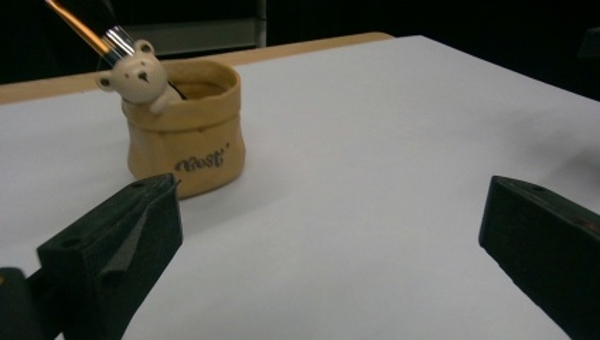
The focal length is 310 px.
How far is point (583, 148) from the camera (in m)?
0.336
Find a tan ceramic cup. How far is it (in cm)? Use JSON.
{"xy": [186, 140], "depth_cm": 19.5}
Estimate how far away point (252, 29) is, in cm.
177.0
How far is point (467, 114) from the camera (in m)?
0.376
